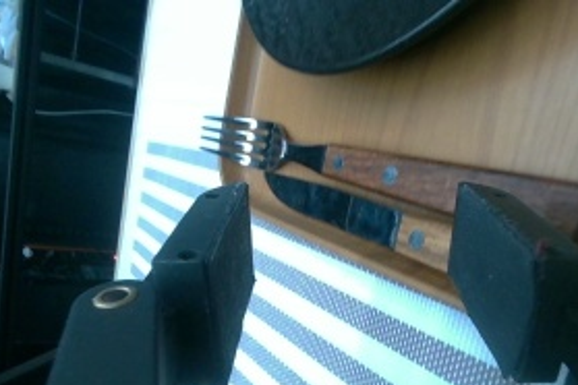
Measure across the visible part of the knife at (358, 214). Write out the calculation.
Real size ~ 1.2 cm
Edge pixels: (352, 232), (365, 200)
Size in pixels = sqrt((365 - 352)**2 + (232 - 200)**2) = 35 px
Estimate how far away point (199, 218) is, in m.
0.093
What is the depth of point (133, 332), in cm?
6.7
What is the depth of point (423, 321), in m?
0.139
